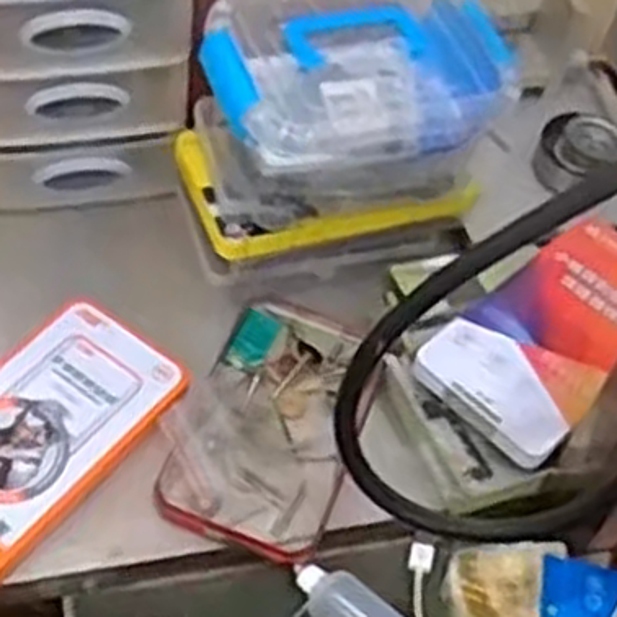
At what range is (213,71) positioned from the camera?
27.80 inches

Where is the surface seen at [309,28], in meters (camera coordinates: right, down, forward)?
(0.000, -0.171, 0.709)

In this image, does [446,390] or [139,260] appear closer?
[446,390]

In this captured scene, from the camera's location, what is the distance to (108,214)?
0.828 m

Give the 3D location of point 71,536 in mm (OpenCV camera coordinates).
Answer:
(-140, 135, 672)

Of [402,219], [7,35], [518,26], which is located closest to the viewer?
[7,35]

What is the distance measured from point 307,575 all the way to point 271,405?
0.382 feet

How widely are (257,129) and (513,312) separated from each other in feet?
0.707

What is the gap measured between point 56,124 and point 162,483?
0.855 feet

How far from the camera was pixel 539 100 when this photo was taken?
0.918 metres

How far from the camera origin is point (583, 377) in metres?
0.725

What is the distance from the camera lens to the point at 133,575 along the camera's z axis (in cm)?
68.3

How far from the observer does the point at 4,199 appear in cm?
81.3

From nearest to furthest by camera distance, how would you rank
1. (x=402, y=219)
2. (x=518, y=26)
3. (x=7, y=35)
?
(x=7, y=35) < (x=402, y=219) < (x=518, y=26)

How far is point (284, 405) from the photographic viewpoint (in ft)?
2.478

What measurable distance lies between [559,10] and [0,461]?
52.0 cm

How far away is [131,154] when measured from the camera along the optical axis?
81.7 centimetres

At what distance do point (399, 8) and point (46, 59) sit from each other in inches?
8.79

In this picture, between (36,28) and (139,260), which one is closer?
(36,28)

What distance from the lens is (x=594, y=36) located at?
1082 millimetres

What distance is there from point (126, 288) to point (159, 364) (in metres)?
0.090

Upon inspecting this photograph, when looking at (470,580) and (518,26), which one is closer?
(470,580)

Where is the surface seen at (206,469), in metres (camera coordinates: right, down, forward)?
(-0.063, 0.099, 0.707)
